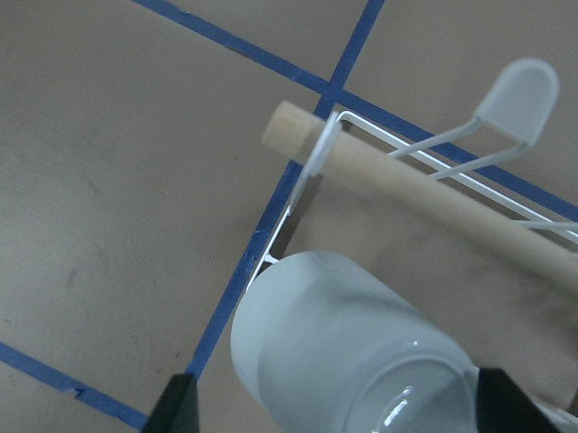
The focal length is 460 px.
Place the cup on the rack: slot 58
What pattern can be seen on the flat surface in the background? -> Dark blue lines cross it and divide it into large plain sections.
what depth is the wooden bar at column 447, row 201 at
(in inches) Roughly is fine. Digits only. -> 5
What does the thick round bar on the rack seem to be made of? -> Light-coloured wood
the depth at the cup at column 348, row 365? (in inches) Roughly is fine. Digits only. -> 5
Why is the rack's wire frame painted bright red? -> The rack's wire frame isn't red; it is white.
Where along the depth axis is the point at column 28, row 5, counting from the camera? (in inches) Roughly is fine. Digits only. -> 12
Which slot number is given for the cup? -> The cup should go in slot 58.
